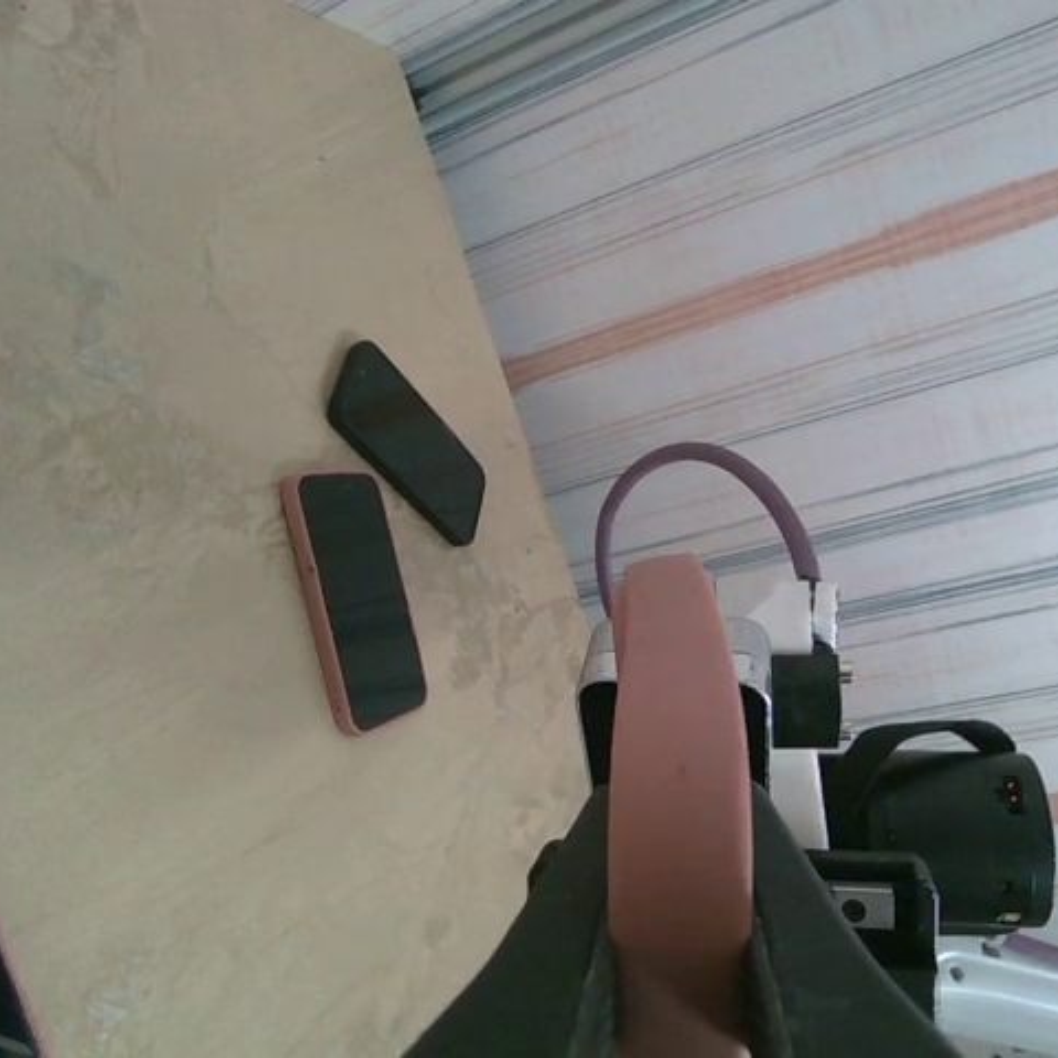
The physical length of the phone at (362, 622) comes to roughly 15 centimetres.
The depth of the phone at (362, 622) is 49 centimetres.
